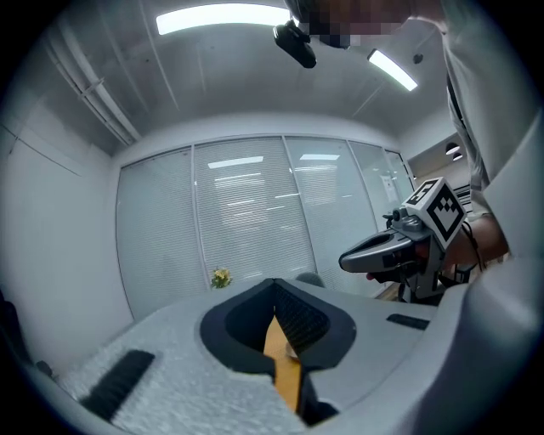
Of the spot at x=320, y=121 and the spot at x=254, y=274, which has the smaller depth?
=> Looks like the spot at x=254, y=274.
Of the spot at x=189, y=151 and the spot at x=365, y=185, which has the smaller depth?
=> Looks like the spot at x=189, y=151.
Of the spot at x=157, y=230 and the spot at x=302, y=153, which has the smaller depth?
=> Looks like the spot at x=157, y=230.
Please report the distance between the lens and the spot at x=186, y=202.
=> Maybe 1.14 metres.
